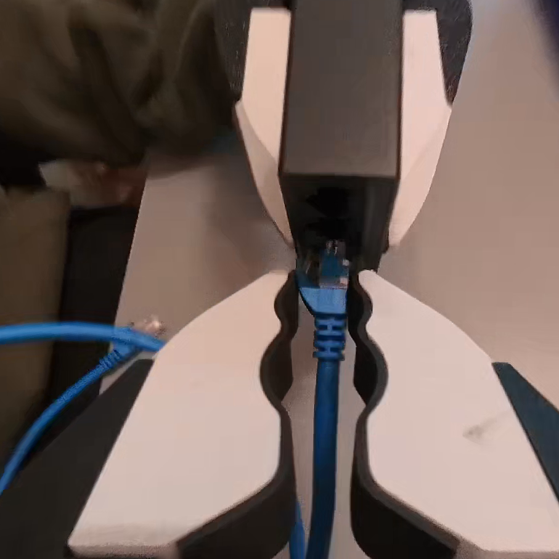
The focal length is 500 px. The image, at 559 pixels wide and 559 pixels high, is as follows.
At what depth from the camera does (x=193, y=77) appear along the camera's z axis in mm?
300

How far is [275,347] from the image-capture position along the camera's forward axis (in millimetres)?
99

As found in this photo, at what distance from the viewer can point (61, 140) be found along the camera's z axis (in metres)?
0.35

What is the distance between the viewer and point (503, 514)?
0.06 metres

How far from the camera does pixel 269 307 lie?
0.11 m

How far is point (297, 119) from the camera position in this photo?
0.315ft
